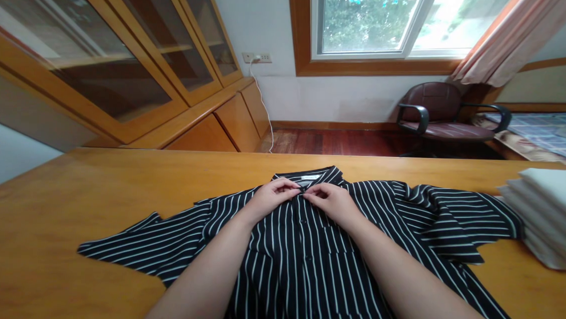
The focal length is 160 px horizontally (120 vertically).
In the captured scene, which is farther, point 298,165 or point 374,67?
point 374,67

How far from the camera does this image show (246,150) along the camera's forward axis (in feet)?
4.55

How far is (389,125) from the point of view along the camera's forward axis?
162.2 centimetres

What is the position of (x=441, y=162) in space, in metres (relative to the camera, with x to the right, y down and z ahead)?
(0.477, 0.015, 0.410)

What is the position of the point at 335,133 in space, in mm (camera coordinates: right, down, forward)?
(587, -396, 1673)

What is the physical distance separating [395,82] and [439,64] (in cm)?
34.2

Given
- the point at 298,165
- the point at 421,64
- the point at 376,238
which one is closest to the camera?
the point at 376,238

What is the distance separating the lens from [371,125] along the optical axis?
1618mm

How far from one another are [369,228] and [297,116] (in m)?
1.64

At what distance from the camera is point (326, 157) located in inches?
19.58

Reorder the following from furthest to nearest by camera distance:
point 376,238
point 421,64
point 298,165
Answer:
point 421,64 → point 298,165 → point 376,238

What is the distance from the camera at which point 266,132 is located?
166.3 cm

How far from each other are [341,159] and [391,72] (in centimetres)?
139.1

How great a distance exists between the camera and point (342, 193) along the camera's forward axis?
0.31m

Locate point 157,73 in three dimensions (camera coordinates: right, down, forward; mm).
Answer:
(-536, -495, 724)

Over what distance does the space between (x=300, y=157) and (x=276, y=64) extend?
4.289 ft

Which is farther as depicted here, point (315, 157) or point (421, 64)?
point (421, 64)

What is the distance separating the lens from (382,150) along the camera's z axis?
54.83 inches

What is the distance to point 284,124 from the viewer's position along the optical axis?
1.81 meters

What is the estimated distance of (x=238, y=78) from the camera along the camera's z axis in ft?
4.35

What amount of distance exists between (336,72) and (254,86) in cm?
71.0

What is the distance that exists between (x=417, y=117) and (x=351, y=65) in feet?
2.67

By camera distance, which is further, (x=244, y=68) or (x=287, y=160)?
(x=244, y=68)
